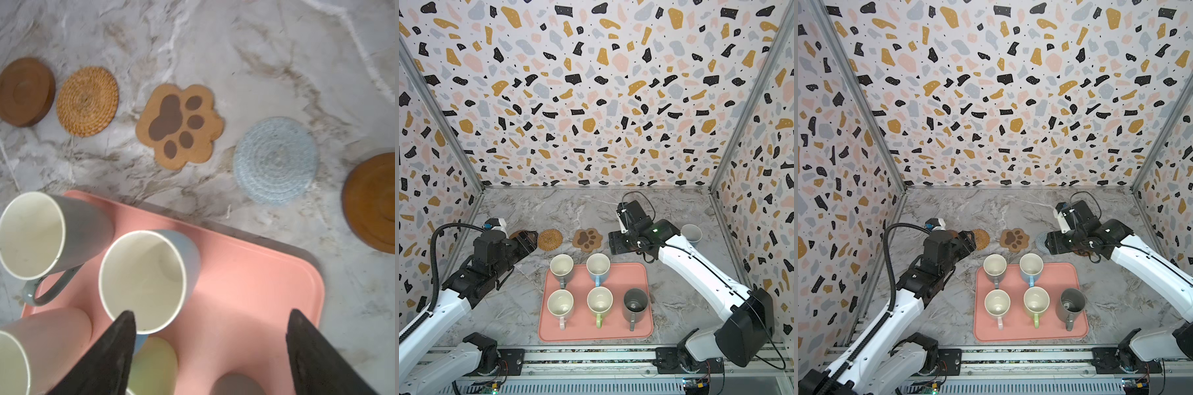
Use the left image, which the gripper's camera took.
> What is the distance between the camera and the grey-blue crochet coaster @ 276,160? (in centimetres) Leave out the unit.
28.2
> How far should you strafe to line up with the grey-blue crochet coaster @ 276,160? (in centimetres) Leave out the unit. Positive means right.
8.6
